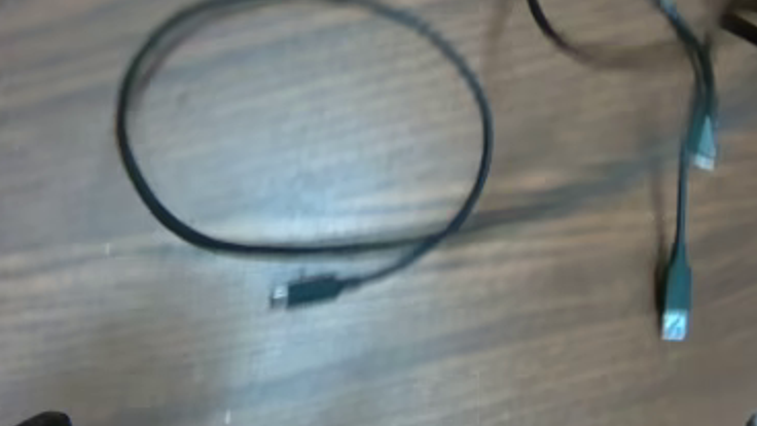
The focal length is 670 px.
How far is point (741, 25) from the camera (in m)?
0.408
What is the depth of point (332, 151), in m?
0.320
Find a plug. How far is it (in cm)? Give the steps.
Position in the image: (319, 289)
Edges: (271, 297), (352, 283)
Span in the image = √((352 - 271)² + (297 - 283)²) = 82 px
Actual span ≈ 3.7 cm
Depth = focal length · actual span / span in the image = 670 · 3.7 / 82 = 30.2 cm
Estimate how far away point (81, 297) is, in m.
0.278
